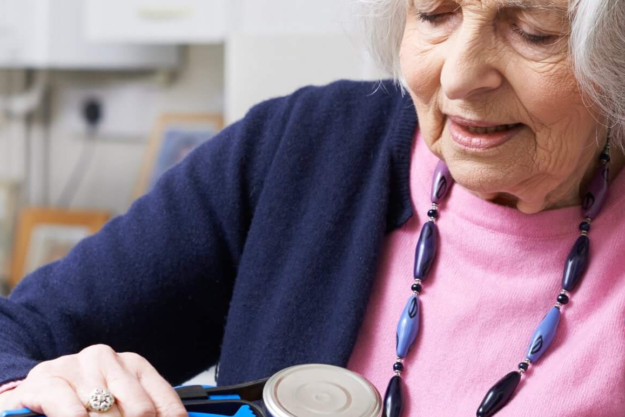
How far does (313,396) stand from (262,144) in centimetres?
38

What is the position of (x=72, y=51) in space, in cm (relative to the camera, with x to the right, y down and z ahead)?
(-51, -34, 288)

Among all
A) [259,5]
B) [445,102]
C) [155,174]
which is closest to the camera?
[445,102]

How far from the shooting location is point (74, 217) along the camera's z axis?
2950 mm

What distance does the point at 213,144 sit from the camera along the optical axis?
1.11m

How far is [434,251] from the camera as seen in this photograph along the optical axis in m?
1.04

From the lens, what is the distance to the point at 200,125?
9.53 feet

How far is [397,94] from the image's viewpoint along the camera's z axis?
1107 mm

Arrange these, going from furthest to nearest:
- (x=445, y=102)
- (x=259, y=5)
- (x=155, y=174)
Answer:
(x=155, y=174), (x=259, y=5), (x=445, y=102)

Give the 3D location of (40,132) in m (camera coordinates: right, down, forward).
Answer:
(-0.65, -0.19, 3.27)

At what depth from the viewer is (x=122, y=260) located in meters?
1.07

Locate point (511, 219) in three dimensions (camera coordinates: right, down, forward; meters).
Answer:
(0.16, 0.01, 1.03)

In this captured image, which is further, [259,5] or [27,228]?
[27,228]

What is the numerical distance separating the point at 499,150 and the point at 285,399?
288mm

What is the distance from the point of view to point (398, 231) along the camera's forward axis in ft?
3.48

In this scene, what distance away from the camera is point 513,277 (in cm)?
102

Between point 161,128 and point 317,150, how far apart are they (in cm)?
191

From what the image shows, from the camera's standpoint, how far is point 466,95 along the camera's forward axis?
0.91 metres

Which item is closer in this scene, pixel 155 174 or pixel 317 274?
pixel 317 274

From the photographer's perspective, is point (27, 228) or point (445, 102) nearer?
point (445, 102)

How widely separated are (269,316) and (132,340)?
0.12m

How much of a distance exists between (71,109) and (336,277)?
2.27 m

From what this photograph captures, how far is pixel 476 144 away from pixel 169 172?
0.31 metres
